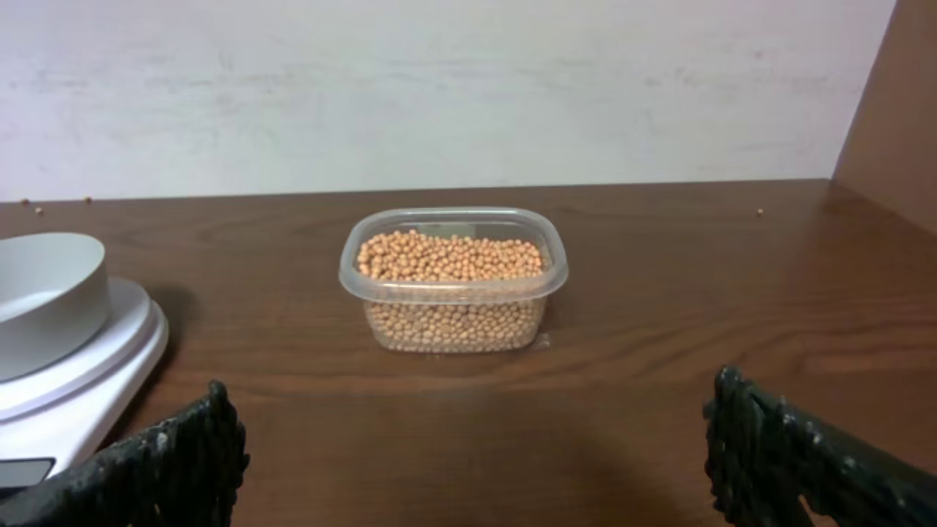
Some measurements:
- Relative to the gripper, is the scale at (63, 403) positioned on the left or the right in this image? Format: JSON
- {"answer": "left"}
- Identify the direction, left or right, in which the bowl at (53, 275) must move to be horizontally centred in the picture. Format: JSON
- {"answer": "right"}
- As seen in the frame, should the bowl at (53, 275) be carried up or down to reach the scale at (63, 403)? Format: JSON
- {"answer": "down"}
